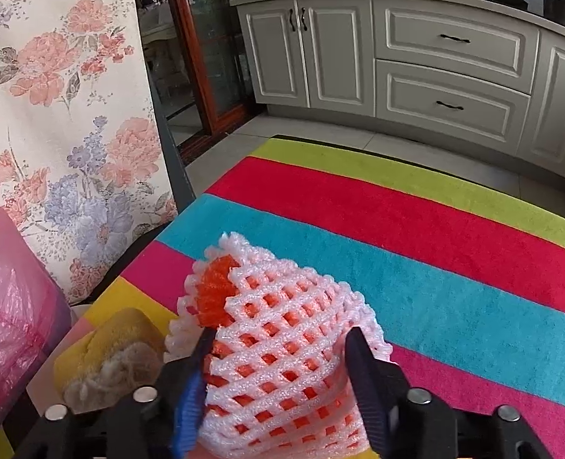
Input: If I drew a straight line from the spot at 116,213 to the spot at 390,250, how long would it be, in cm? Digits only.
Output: 47.1
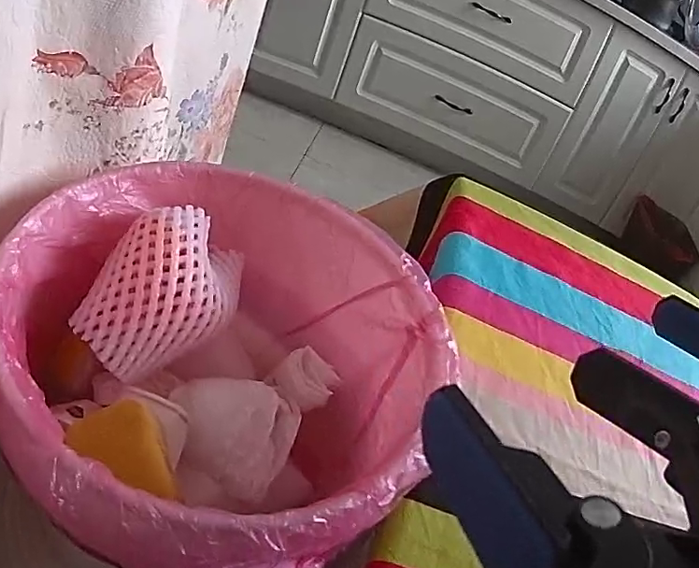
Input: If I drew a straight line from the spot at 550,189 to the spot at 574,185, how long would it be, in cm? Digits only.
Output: 8.5
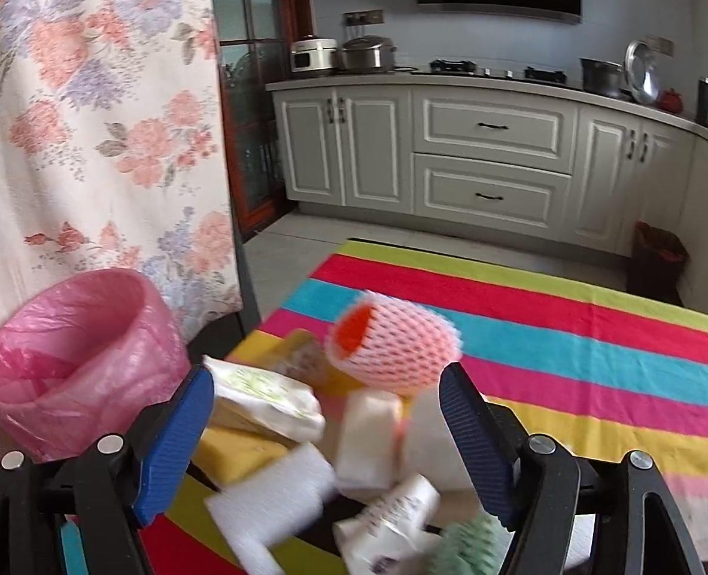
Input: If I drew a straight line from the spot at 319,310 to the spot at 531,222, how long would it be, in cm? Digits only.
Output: 144.5
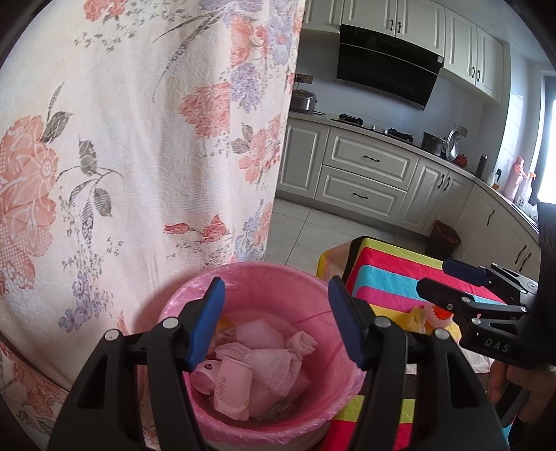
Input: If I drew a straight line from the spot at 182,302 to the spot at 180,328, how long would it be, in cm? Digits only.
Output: 19.3
